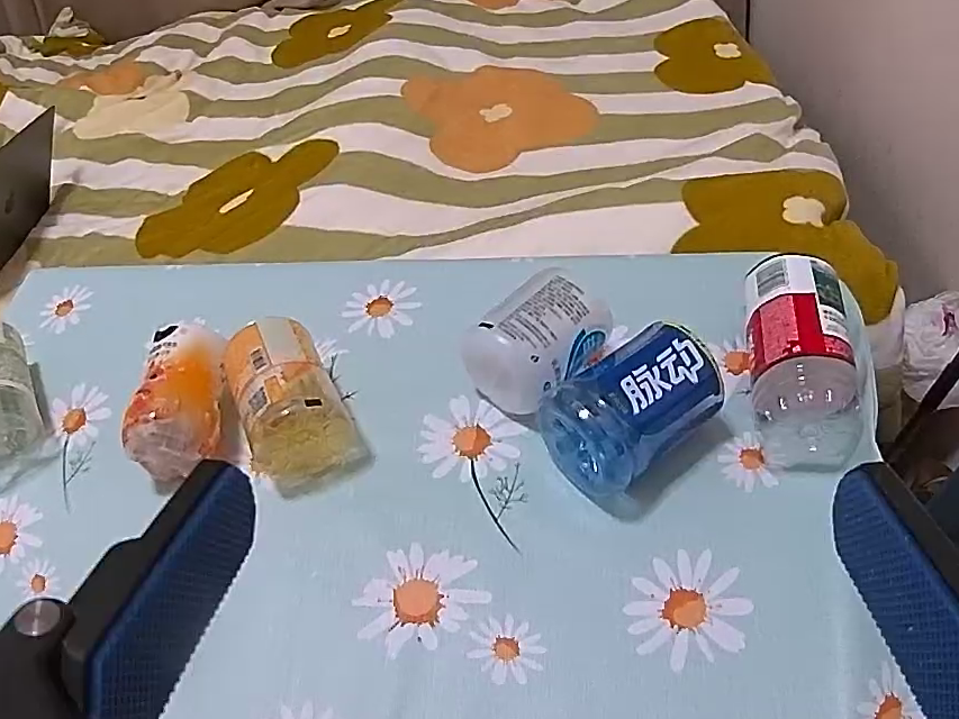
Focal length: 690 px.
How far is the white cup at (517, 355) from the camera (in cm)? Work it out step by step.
Actual size ≈ 8.5 cm
Opposite edges: (479, 389), (588, 294)
Size in the image = √((588 − 479)² + (389 − 294)²) = 145 px
Distance from the camera = focal length × actual size ÷ size in the image = 690 × 8.5 ÷ 145 = 40.4 cm
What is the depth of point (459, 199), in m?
0.86
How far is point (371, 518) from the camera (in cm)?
35.6
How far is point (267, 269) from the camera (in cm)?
50.9
